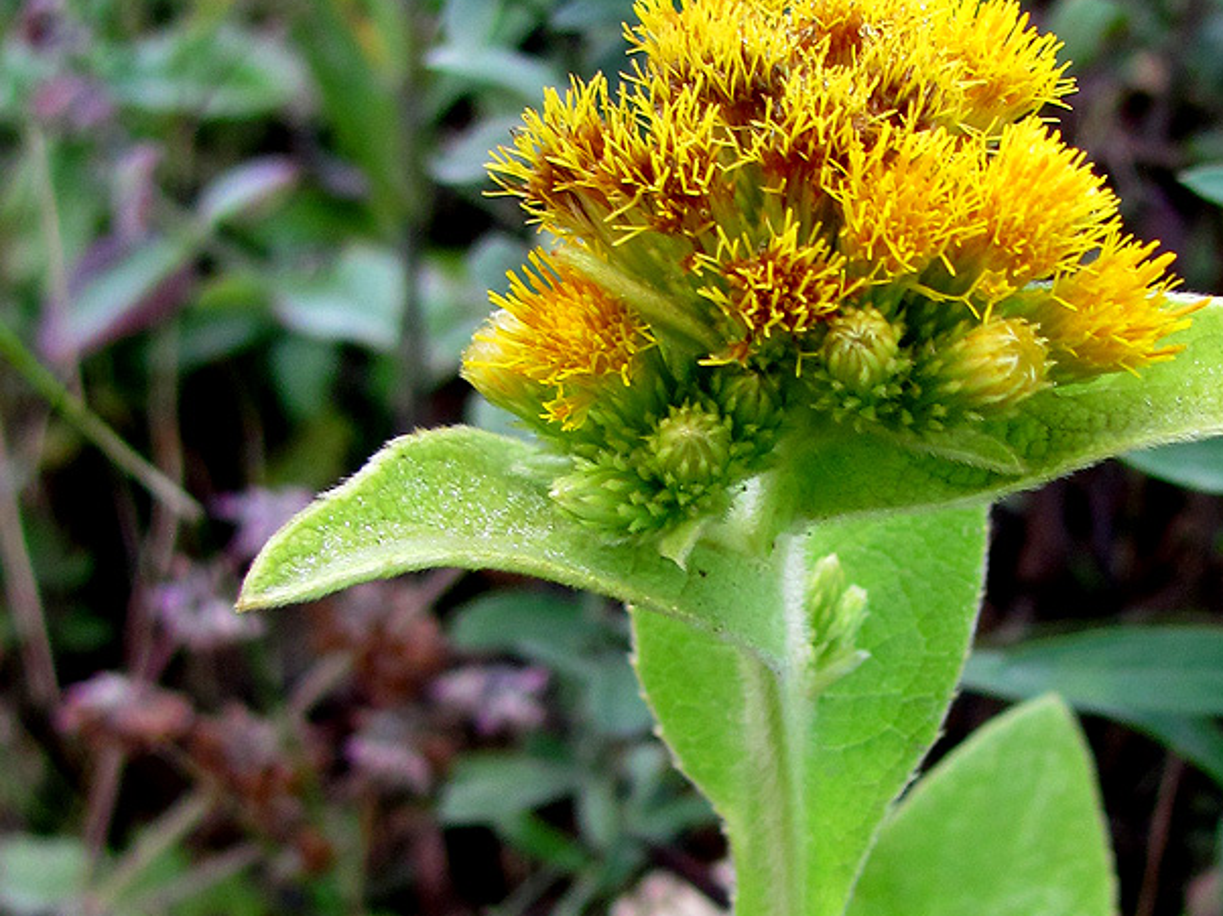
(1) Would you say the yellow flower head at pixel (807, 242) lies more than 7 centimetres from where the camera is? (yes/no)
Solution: yes
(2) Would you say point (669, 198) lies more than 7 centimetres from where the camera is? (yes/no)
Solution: yes
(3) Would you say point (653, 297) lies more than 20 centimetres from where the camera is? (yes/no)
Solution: no
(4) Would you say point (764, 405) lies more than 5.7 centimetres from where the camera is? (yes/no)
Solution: yes
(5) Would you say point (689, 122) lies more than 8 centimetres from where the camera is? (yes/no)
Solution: yes
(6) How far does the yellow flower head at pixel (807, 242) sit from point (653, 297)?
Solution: 0.3 inches
